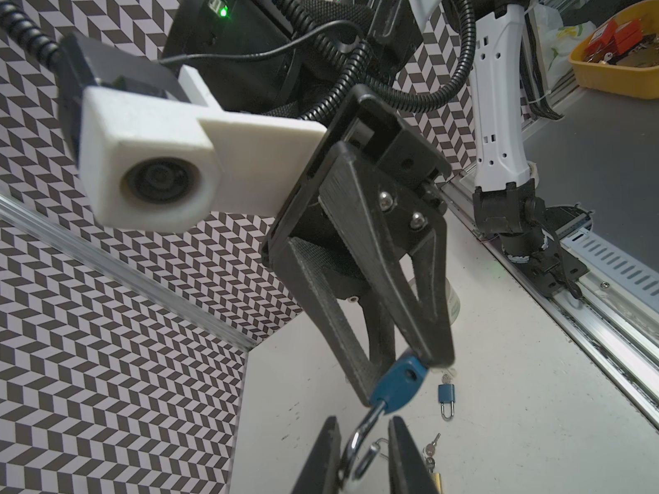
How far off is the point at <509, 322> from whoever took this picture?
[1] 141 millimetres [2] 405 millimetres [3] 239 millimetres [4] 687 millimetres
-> 2
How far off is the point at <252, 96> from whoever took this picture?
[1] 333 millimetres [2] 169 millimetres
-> 2
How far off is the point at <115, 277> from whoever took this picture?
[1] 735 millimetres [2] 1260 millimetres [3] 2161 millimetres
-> 1
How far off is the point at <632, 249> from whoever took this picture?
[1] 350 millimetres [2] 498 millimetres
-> 1
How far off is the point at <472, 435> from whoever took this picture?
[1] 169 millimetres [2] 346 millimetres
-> 2
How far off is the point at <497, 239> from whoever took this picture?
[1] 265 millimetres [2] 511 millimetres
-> 2
